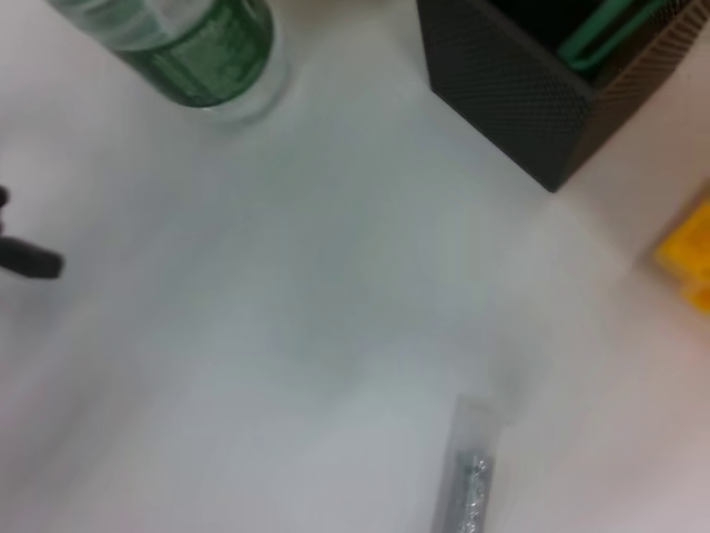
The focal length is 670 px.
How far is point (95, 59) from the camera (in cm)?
32.6
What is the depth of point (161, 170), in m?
0.311
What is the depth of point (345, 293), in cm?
28.6
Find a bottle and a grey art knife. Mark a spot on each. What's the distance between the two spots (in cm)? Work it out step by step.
Bottle: at (199, 46), depth ≈ 23.6 cm
Grey art knife: at (473, 478), depth ≈ 25.7 cm
Difference across the image ≈ 18.6 cm
Depth difference = 25.7 − 23.6 = 2.1 cm
Distance = √(difference across the image² + depth difference²) = √(18.6² + 2.1²) = 18.7 cm
